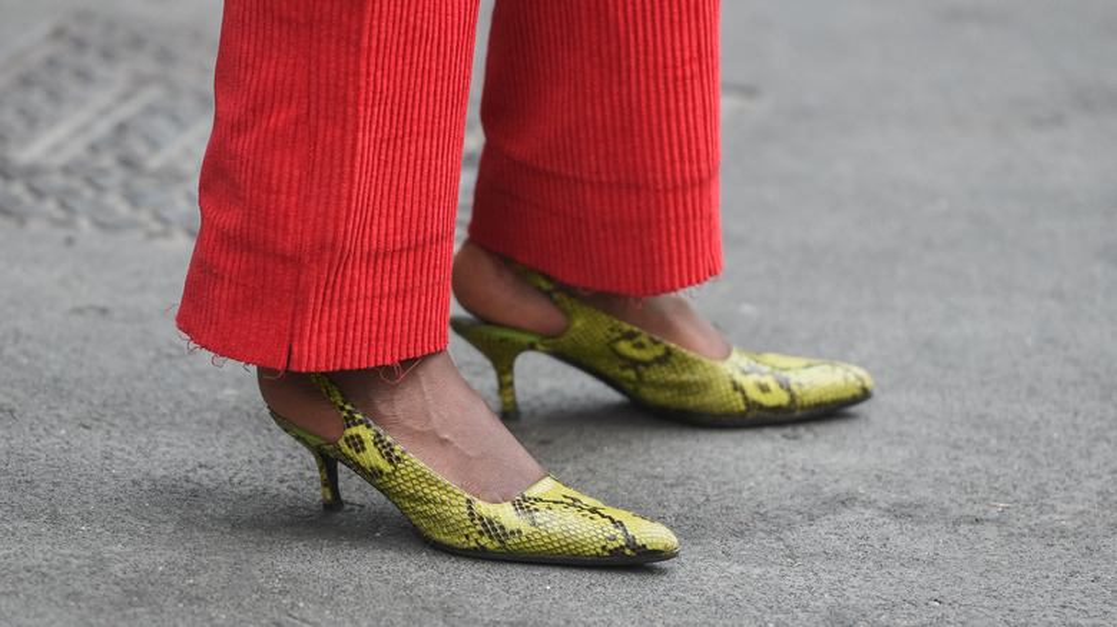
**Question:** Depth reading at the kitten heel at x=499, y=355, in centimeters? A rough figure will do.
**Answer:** 110 cm

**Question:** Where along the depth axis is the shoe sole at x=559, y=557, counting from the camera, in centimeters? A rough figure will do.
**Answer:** 92 cm

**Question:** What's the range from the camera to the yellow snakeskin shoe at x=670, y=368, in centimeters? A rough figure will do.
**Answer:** 109 cm

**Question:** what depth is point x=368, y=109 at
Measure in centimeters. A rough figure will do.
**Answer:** 86 cm

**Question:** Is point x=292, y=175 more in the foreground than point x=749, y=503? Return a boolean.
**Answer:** true

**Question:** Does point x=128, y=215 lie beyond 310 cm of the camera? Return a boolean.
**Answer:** false

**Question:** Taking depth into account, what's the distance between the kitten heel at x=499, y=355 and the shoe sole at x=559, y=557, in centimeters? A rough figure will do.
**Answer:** 21 cm

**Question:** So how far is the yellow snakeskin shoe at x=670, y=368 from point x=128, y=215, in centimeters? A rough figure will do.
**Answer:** 54 cm

